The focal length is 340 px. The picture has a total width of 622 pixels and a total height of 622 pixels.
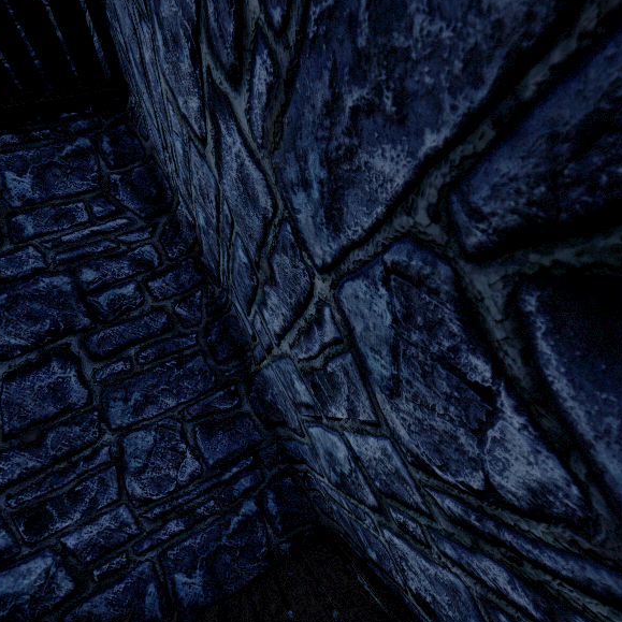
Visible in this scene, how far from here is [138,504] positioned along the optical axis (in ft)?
12.2

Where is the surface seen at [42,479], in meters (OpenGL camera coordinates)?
(-2.78, -1.75, -3.57)

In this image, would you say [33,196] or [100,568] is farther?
[33,196]

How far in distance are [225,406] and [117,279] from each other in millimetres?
2043

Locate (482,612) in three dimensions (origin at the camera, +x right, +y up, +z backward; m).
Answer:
(0.68, -1.20, -1.32)

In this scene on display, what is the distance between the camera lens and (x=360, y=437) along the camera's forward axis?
5.91 ft

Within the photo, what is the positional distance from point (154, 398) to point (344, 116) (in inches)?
156

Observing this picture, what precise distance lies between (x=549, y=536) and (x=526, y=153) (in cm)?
89

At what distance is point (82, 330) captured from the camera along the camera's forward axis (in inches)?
159

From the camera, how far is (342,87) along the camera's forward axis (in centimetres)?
87

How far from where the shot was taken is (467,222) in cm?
69

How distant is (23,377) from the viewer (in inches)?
149

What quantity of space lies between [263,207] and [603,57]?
1441 mm

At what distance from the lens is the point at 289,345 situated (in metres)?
2.35

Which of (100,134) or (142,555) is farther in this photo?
(100,134)

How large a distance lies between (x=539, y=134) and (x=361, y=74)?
45 centimetres

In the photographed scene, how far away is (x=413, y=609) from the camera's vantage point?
2235 millimetres

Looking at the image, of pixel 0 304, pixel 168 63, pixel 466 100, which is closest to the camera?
pixel 466 100

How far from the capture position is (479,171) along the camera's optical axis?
628 millimetres

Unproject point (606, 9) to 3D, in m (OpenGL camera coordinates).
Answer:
(0.35, 0.36, -0.41)

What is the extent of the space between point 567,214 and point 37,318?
16.1ft

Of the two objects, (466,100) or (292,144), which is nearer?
(466,100)

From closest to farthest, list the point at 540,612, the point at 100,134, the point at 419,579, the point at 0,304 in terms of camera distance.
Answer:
the point at 540,612
the point at 419,579
the point at 0,304
the point at 100,134
